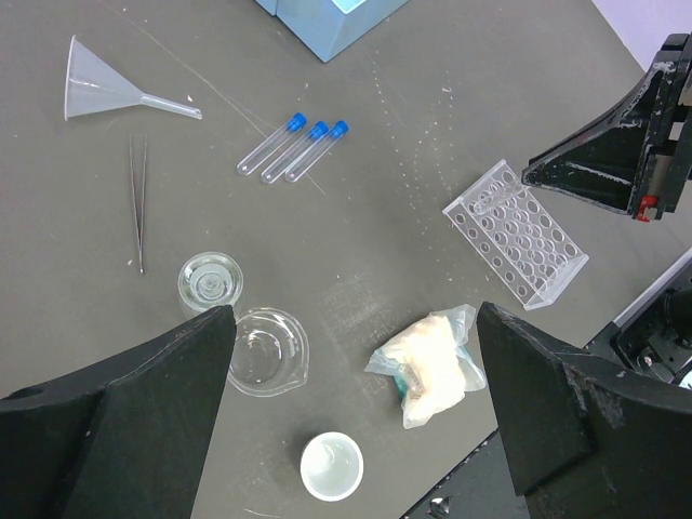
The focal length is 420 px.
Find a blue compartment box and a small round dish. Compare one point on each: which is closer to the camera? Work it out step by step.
Blue compartment box: pixel (328, 26), depth ~ 39.4 cm
Small round dish: pixel (270, 357), depth ~ 34.1 cm
Compare the depths: 34.1 < 39.4
Closer: small round dish
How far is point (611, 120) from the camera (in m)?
0.267
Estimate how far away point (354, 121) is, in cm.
42.7
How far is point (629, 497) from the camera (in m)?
0.068
